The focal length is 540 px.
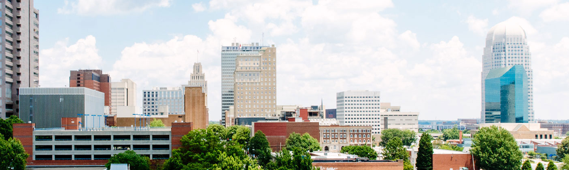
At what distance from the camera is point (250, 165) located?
61629 millimetres

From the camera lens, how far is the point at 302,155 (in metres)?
66.8

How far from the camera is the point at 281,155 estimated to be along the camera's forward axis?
70590mm

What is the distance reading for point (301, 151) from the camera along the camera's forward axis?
67.0m
